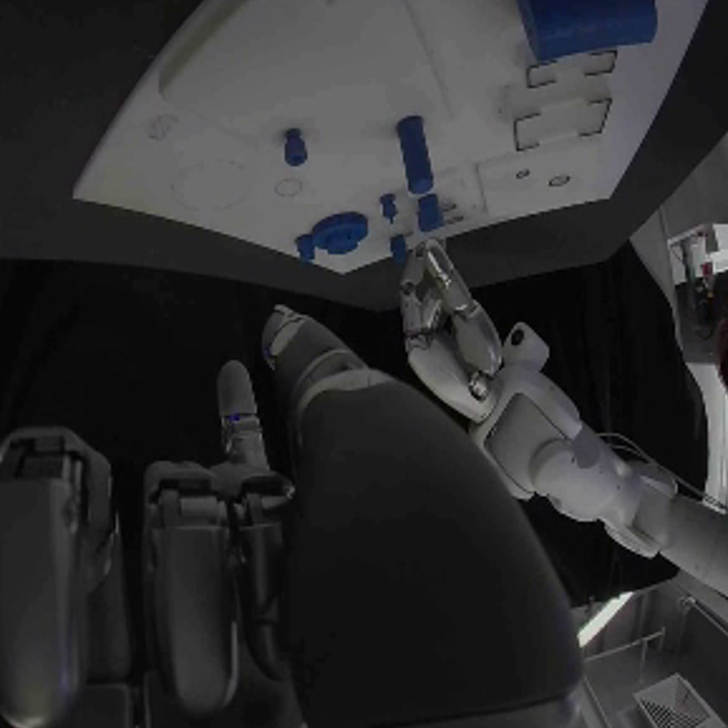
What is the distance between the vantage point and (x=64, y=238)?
20.9 cm

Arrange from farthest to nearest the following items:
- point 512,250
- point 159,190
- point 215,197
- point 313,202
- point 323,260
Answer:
1. point 512,250
2. point 323,260
3. point 313,202
4. point 215,197
5. point 159,190

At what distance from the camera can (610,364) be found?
3.999 feet

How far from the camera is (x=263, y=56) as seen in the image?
129 mm

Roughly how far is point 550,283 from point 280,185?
124.5 centimetres

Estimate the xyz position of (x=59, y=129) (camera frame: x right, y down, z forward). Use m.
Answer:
(-0.164, -0.116, 0.127)

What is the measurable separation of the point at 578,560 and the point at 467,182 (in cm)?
131.2

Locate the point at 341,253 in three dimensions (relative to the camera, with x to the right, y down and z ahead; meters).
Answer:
(-0.024, -0.100, 0.374)

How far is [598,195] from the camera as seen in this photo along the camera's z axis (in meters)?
0.346

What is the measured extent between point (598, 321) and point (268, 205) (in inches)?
55.92

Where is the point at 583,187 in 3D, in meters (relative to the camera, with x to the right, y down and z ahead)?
(0.242, -0.161, 0.322)

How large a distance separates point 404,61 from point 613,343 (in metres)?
1.462

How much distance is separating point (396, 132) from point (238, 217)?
0.158 meters

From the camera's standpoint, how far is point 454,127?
0.228 meters

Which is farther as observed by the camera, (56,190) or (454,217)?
(454,217)

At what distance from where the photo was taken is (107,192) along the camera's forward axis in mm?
186

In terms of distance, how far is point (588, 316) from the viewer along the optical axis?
1237 mm

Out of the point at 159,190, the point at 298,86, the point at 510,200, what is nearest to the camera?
the point at 298,86

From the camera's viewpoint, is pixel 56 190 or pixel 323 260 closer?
pixel 56 190

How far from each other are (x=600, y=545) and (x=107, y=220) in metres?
1.637

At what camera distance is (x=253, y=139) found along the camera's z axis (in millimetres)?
180

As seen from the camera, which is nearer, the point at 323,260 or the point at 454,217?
the point at 454,217

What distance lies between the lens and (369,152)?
0.728 feet
